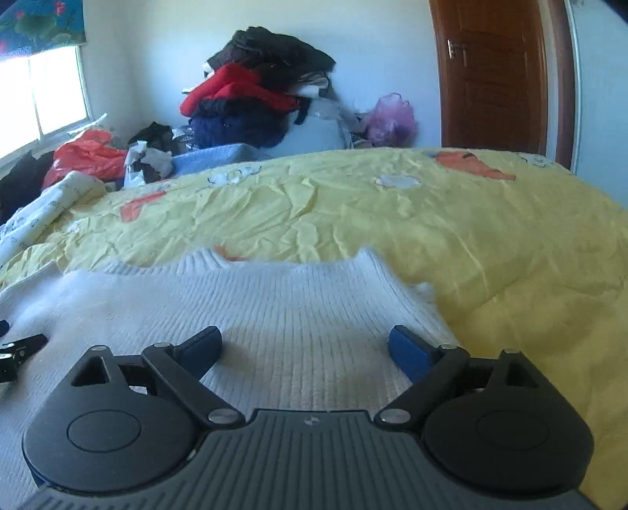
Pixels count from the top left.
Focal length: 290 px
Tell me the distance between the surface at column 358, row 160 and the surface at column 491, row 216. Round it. ~26 cm.
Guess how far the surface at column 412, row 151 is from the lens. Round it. ~48 cm.
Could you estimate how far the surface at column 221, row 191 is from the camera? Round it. ~41 cm.
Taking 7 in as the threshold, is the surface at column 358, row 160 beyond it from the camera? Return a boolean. True
